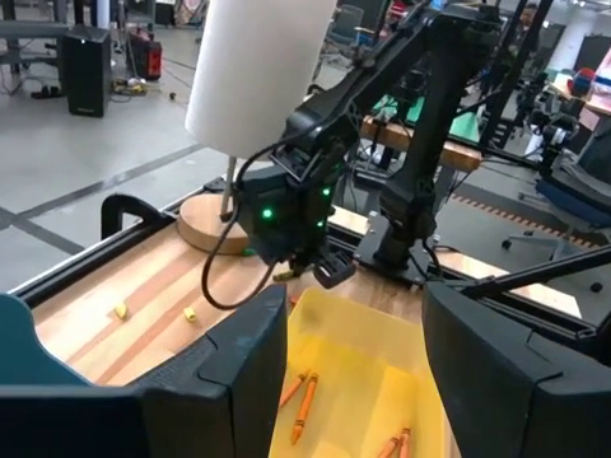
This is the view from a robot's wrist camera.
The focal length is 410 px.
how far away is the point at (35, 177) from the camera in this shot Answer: About 241.7 cm.
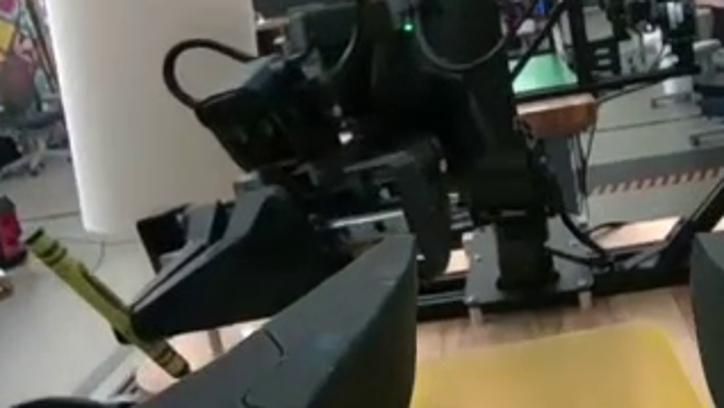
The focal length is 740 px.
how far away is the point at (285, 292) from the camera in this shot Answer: About 34.2 cm.
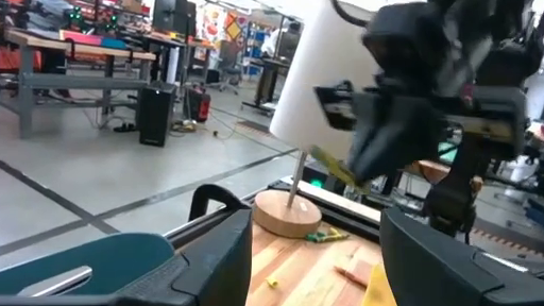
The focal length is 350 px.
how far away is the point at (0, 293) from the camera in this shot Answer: About 26.3 cm.
